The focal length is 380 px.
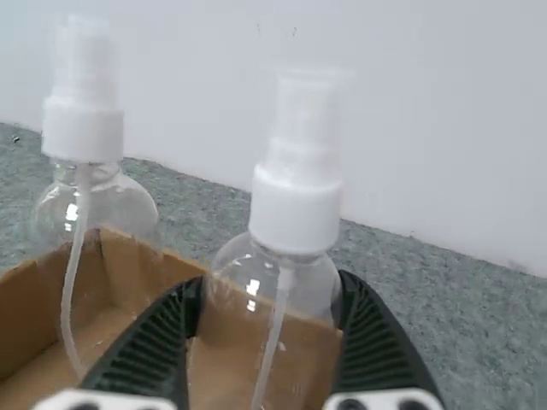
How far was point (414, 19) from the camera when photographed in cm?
23.1

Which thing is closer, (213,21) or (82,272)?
(82,272)

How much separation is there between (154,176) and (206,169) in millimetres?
46

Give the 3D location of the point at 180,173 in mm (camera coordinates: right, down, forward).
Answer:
(-92, -29, 352)

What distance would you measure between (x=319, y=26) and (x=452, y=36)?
82mm

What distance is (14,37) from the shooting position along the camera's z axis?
36.0 centimetres

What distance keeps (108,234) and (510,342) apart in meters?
0.217

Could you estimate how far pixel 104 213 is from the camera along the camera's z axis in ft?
0.416

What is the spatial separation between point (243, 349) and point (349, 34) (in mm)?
212

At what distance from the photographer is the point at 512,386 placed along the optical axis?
0.633ft

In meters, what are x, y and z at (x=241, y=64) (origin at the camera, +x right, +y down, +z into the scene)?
(-0.030, -0.105, 0.286)

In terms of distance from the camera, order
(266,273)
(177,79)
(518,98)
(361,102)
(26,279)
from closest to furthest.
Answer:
(266,273) < (26,279) < (518,98) < (361,102) < (177,79)

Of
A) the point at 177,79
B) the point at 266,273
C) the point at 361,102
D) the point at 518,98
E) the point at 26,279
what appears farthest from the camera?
the point at 177,79

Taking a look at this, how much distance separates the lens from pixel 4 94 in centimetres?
40.2

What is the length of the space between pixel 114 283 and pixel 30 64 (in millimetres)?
334

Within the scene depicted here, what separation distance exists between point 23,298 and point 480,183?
0.268 metres

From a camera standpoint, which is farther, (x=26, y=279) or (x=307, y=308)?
(x=26, y=279)

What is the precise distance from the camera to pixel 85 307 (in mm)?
141

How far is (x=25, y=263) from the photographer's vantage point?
164 mm

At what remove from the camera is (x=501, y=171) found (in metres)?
0.252

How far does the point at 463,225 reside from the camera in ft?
0.915

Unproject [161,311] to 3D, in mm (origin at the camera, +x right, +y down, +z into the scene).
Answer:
(-32, 28, 102)
